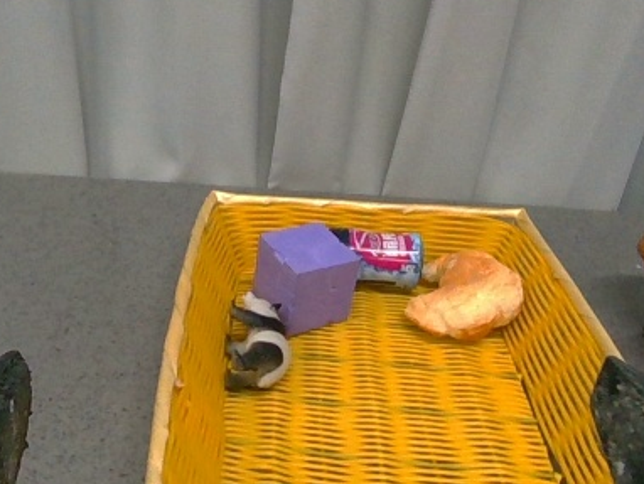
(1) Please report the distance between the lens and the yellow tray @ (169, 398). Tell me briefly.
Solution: 366mm, roughly.
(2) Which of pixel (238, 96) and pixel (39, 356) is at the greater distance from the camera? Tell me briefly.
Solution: Pixel (238, 96).
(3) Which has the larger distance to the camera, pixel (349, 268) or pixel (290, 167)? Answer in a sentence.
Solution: Pixel (290, 167) is further.
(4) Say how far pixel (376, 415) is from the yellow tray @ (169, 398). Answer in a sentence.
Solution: My estimate is 161mm.
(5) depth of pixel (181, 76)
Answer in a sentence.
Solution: It's roughly 661mm from the lens.
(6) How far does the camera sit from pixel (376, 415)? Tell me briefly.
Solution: Depth: 466mm.
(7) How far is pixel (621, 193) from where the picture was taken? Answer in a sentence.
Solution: Its depth is about 785mm.
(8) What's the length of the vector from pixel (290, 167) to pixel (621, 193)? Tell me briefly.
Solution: Approximately 369mm.
